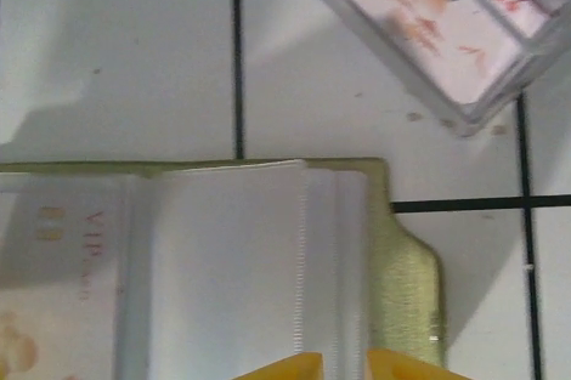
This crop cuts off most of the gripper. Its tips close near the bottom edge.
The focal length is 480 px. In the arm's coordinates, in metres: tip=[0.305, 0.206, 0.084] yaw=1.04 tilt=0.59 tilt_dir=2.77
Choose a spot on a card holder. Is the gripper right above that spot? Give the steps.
Card holder: pixel (412, 293)
Spot straight below the gripper: (364, 325)
Offset right in the image ≈ 0.017 m
Offset up in the image ≈ 0.011 m
Image right, in the arm's axes = (cos(yaw), sin(yaw)) = (cos(1.04), sin(1.04)) = (0.506, 0.862)
Image up, in the arm's axes = (-sin(yaw), cos(yaw)) = (-0.862, 0.506)
Move = offset right × image right + offset up × image up = 0.017 × (0.506, 0.862) + 0.011 × (-0.862, 0.506) = (-0.001, 0.020) m
New position = tip + move = (0.305, 0.206) + (-0.001, 0.020) = (0.304, 0.226) m
Length of the move = √((-0.001)² + 0.020²) = 0.02002 m
Lined up (within 0.02 m)? 0.02002 ≥ 0.02, so no
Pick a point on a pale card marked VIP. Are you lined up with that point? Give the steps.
Pale card marked VIP: pixel (78, 281)
Spot straight below the gripper: (364, 325)
Offset right in the image ≈ -0.105 m
Offset up in the image ≈ 0.016 m
Image right, in the arm's axes = (cos(yaw), sin(yaw)) = (cos(1.04), sin(1.04)) = (0.506, 0.862)
Image up, in the arm's axes = (-sin(yaw), cos(yaw)) = (-0.862, 0.506)
Move = offset right × image right + offset up × image up = -0.105 × (0.506, 0.862) + 0.016 × (-0.862, 0.506) = (-0.067, -0.082) m
New position = tip + move = (0.305, 0.206) + (-0.067, -0.082) = (0.238, 0.124) m
Length of the move = √((-0.067)² + (-0.082)²) = 0.106 m
Lined up (within 0.02 m)? 0.106 ≥ 0.02, so no
